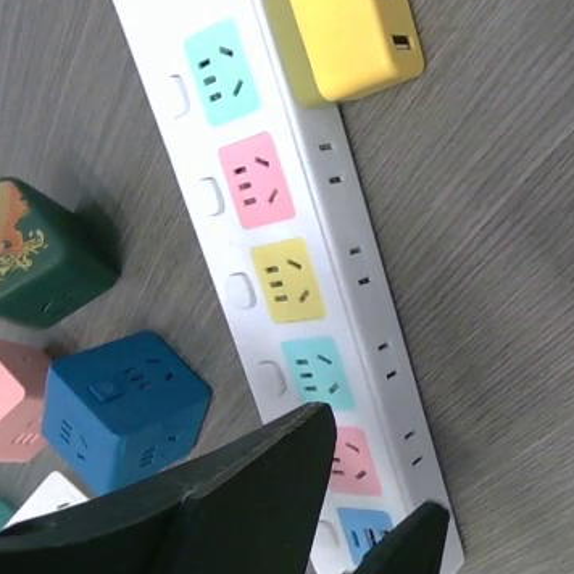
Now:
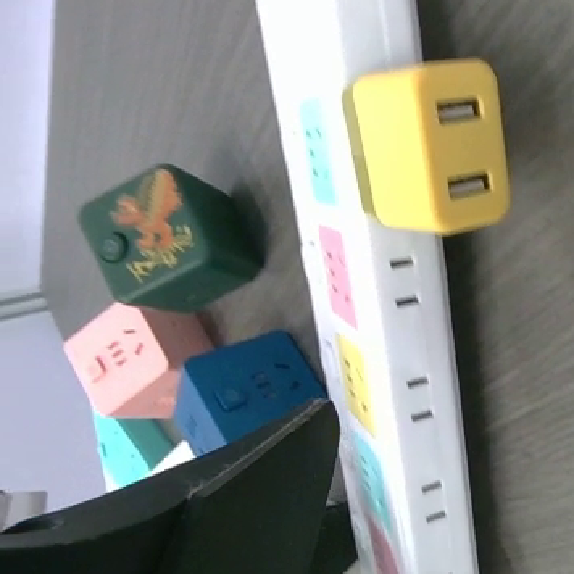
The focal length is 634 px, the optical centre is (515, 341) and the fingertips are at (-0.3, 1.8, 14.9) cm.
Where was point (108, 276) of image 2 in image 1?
out of view
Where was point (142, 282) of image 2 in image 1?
out of view
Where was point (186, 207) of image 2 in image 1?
[34, 212]
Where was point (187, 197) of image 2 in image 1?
[35, 204]
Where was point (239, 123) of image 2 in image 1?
[77, 139]
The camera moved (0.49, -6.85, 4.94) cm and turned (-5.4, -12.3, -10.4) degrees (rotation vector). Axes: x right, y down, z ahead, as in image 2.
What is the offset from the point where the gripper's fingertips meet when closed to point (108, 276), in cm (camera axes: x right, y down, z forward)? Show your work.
In image 1: out of view, so can't triangulate
Depth ≈ 30.1 cm
Right of the camera ≈ -19.6 cm
Down from the camera ≈ -3.1 cm
Offset = (right, down, depth) - fingertips = (-19.6, -3.1, 30.1) - (-0.3, 1.8, 14.9) = (-19.3, -4.9, 15.2) cm
Between the fingers? no
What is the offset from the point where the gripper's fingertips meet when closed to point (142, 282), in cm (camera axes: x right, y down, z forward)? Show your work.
In image 1: out of view, so can't triangulate
Depth ≈ 30.0 cm
Right of the camera ≈ -17.8 cm
Down from the camera ≈ -2.8 cm
Offset = (right, down, depth) - fingertips = (-17.8, -2.8, 30.0) - (-0.3, 1.8, 14.9) = (-17.5, -4.6, 15.1) cm
Between the fingers? no
